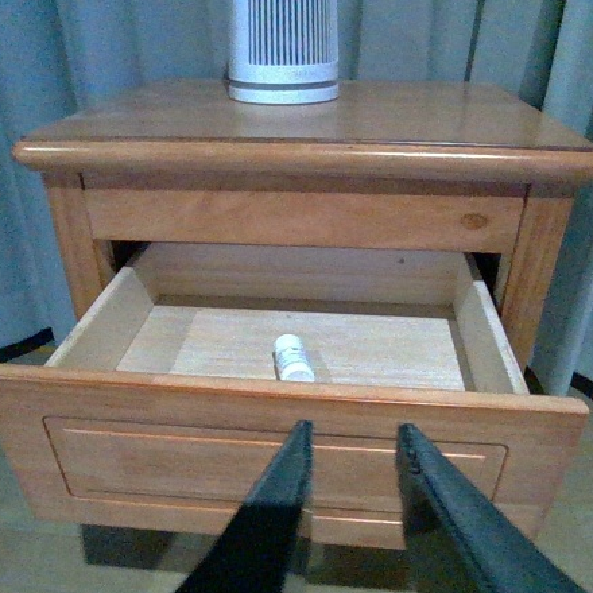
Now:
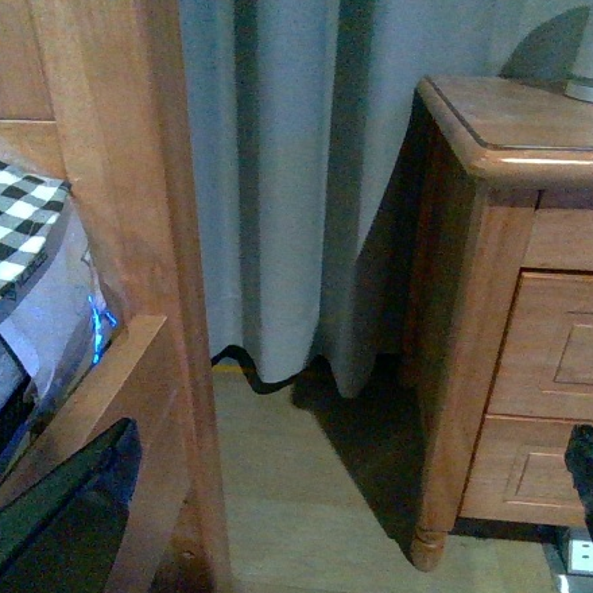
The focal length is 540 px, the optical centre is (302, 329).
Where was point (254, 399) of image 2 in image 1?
hidden
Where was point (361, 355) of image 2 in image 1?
hidden
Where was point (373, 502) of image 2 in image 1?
hidden
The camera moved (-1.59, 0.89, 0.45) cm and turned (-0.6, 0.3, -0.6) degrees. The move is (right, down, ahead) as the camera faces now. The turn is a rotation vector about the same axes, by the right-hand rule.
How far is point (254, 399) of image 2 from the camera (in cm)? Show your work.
Match in image 1: hidden, so can't triangulate
Estimated depth ≈ 89.7 cm
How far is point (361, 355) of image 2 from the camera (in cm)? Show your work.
Match in image 1: hidden, so can't triangulate
Estimated depth ≈ 86.5 cm
